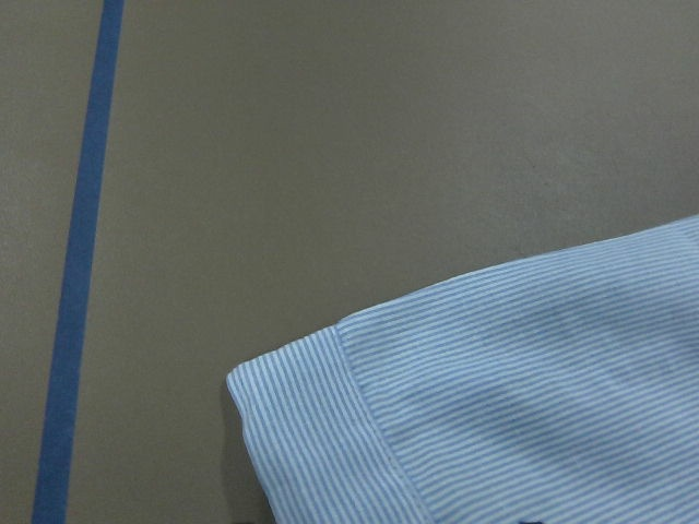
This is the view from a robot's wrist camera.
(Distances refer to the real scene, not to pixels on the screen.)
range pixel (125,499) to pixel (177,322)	6.1 centimetres
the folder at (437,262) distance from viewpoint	no folder in view
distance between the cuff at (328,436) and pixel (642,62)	27.0 centimetres
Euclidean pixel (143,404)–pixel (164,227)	7.1 centimetres
